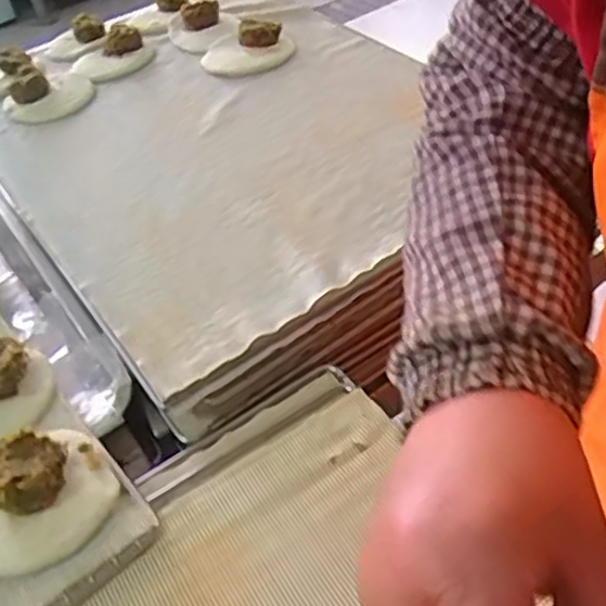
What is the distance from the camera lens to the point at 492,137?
316mm

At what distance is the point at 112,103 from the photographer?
77.3 cm

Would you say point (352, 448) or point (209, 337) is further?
point (209, 337)

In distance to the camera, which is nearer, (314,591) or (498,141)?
(498,141)

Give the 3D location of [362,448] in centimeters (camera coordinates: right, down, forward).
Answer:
(3.6, 8.6, 45.4)

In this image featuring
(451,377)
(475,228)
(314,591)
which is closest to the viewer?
(451,377)

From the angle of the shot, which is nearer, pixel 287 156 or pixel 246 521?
pixel 246 521

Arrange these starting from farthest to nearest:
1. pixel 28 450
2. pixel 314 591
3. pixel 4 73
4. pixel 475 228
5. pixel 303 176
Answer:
pixel 4 73
pixel 303 176
pixel 28 450
pixel 314 591
pixel 475 228

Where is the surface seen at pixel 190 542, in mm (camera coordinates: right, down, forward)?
(-61, 130, 428)

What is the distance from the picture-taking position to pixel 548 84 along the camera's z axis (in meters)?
0.320

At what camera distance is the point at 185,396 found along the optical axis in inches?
18.85

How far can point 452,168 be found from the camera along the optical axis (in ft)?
1.067

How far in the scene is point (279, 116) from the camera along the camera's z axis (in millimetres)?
703

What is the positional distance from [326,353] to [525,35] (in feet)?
0.901

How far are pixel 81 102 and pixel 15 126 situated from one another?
6.9 centimetres

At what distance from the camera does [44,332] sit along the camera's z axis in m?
0.583

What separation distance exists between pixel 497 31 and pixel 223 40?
559mm

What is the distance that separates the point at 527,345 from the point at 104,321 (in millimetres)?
345

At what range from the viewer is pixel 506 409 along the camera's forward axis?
9.67 inches

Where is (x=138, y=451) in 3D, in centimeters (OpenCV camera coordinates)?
(-10.6, 9.5, 50.6)

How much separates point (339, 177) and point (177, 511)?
0.299 metres

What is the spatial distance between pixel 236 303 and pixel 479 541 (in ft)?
1.123

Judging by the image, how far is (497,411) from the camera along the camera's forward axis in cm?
24.7
